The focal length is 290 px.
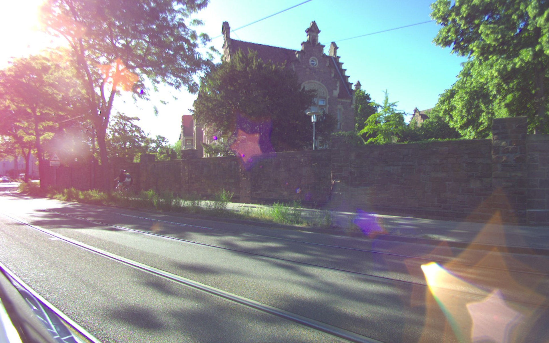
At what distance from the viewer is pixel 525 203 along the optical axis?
728cm

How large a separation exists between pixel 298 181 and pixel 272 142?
24.5 feet

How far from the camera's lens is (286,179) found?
12.1 meters

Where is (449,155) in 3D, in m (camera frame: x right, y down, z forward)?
(5.27, -0.43, 8.38)

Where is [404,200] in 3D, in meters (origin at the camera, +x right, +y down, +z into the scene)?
(4.30, 0.93, 9.14)

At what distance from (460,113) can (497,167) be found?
373 inches

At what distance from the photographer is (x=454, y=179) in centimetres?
833

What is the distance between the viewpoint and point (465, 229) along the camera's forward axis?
23.0 ft

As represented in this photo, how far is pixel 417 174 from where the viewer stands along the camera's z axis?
29.3 ft

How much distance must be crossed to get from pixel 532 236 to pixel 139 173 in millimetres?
20198

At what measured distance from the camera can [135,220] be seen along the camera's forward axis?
1017 cm

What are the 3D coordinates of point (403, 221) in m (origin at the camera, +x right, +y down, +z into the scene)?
(3.83, 1.43, 8.18)

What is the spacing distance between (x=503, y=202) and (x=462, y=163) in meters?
1.38

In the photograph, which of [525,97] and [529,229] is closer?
[529,229]

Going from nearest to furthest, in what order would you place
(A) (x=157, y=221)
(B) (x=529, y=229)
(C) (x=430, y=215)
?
(B) (x=529, y=229) → (C) (x=430, y=215) → (A) (x=157, y=221)

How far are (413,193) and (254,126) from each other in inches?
430

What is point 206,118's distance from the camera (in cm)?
1873

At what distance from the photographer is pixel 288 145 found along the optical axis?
19886 millimetres

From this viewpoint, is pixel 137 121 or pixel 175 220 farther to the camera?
pixel 137 121

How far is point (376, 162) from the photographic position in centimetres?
973

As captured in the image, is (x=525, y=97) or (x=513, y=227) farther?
(x=525, y=97)

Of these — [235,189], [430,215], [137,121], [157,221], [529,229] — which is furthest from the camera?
[137,121]

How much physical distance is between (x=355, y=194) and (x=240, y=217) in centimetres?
414
